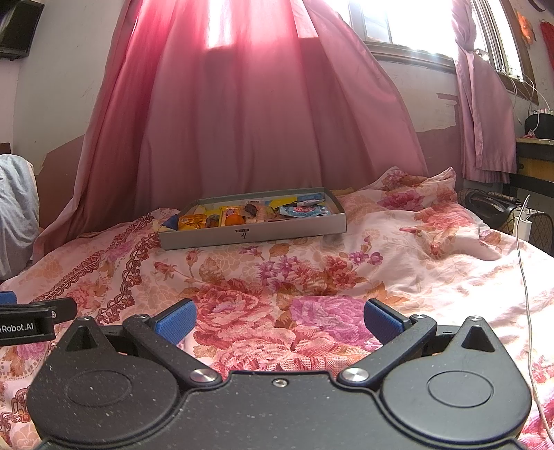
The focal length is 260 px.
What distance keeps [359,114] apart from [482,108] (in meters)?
0.506

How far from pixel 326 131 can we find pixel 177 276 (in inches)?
23.55

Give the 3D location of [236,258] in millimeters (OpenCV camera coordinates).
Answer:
(-73, 34, 426)

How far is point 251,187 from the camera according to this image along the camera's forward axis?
31.85 inches

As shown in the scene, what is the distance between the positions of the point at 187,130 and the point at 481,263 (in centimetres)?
81.7

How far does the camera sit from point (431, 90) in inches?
26.39

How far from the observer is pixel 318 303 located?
36.3 centimetres

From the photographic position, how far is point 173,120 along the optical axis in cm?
66.3

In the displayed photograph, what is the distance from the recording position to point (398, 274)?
377 millimetres

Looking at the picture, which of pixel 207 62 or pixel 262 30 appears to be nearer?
pixel 262 30

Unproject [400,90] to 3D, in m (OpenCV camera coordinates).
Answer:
(0.398, -0.488, 0.685)

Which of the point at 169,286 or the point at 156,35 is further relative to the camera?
the point at 156,35

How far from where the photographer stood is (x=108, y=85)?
0.489 metres

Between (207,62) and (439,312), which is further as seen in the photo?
(207,62)

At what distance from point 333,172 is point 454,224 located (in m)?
0.434

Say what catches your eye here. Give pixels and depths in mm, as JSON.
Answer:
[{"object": "pink floral bedspread", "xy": [311, 277], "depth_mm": 400}, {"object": "pink curtain", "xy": [242, 104], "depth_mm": 700}]

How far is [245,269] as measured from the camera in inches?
16.23

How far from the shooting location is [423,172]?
0.570m
